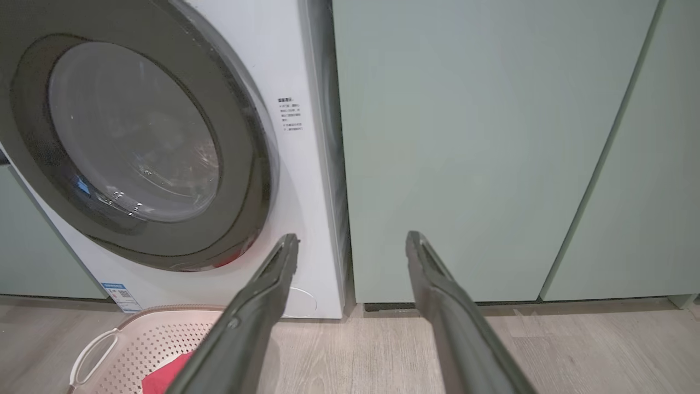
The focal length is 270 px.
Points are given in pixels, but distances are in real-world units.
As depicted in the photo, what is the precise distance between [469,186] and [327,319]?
481mm

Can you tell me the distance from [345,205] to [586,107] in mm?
416

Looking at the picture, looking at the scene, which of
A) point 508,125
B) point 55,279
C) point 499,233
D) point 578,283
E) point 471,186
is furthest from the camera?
point 55,279

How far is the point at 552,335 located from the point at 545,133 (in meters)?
0.496

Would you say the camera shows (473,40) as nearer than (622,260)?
Yes

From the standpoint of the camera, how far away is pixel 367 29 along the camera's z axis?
0.343 m

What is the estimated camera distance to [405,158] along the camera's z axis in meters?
0.433

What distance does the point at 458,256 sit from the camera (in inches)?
21.19

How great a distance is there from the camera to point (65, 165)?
0.461 meters

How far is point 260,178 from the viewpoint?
0.408 metres

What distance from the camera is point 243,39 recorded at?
1.144ft

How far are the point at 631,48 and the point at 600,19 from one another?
6.8 cm

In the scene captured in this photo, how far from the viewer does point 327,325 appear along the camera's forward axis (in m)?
0.670

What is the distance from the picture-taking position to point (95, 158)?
488mm

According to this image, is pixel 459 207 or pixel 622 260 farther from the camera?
pixel 622 260

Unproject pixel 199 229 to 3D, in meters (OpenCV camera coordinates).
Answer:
(-0.276, 0.055, 0.489)

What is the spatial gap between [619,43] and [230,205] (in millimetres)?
623

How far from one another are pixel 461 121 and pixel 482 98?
4.1 cm

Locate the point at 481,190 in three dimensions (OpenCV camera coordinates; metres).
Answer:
(0.227, -0.015, 0.459)

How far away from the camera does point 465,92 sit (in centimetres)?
37.9

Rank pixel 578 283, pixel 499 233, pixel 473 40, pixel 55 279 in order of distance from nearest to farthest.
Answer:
pixel 473 40 → pixel 499 233 → pixel 578 283 → pixel 55 279

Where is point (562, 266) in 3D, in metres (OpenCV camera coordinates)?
(0.440, 0.138, 0.543)

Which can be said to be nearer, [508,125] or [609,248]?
[508,125]
